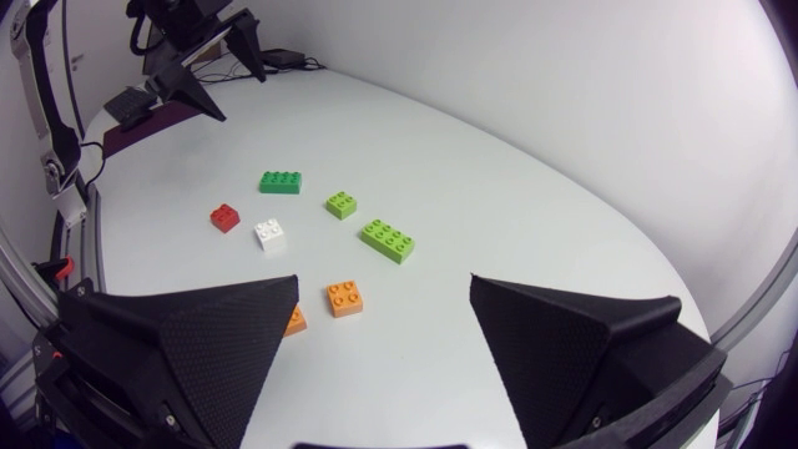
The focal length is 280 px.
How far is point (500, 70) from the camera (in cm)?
61.6
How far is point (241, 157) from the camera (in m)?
0.490
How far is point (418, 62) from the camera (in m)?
0.766
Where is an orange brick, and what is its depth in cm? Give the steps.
Pixel: (342, 292)
Edges: (341, 283), (349, 314)
Size in the image = √((349 − 341)² + (314 − 283)²) = 32 px
Actual size ≈ 3.3 cm
Distance = focal length × actual size ÷ size in the image = 280 × 3.3 ÷ 32 = 28.9 cm
